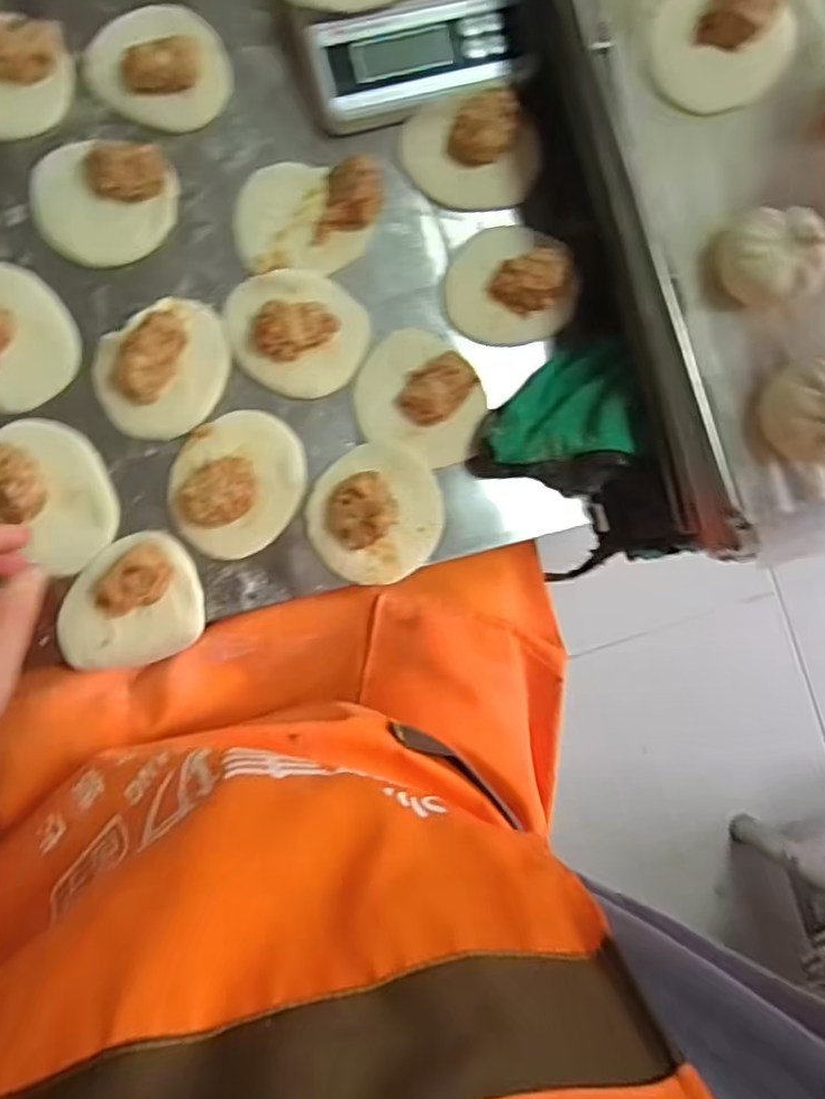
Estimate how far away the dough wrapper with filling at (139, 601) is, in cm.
42.2
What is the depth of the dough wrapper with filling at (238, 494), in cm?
43.2
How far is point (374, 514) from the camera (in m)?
0.423
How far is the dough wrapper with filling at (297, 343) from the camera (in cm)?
44.5
